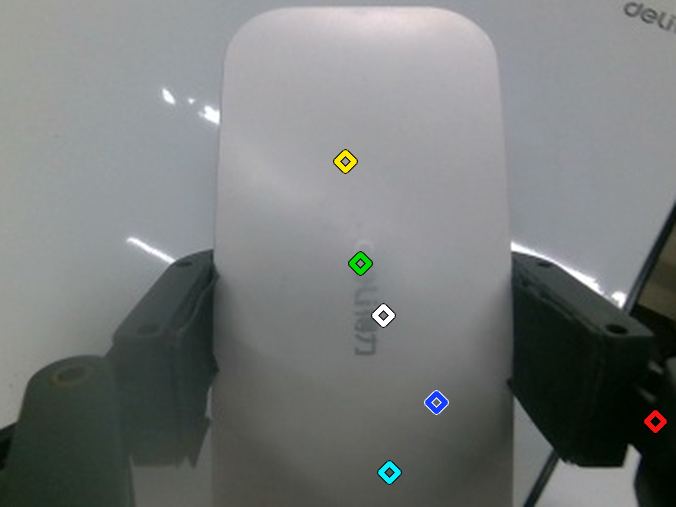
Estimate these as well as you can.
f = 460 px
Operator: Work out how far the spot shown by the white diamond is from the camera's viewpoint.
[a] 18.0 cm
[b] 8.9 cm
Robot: [b] 8.9 cm
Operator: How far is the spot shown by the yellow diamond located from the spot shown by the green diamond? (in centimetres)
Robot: 2.1 cm
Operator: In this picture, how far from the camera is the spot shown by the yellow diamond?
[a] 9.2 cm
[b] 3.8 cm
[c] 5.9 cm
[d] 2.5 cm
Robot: [a] 9.2 cm
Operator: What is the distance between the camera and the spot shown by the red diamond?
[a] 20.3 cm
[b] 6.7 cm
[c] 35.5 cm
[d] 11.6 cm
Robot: [b] 6.7 cm
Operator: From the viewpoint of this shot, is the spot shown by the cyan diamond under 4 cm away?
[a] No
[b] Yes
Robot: [a] No
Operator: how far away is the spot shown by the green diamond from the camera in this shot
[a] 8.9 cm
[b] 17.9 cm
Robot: [a] 8.9 cm
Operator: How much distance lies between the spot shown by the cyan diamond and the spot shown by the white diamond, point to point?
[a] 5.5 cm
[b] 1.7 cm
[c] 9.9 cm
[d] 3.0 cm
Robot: [d] 3.0 cm
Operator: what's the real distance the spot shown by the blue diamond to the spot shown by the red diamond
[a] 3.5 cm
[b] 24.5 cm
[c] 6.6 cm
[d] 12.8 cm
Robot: [a] 3.5 cm
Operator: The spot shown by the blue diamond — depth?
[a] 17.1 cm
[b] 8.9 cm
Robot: [b] 8.9 cm
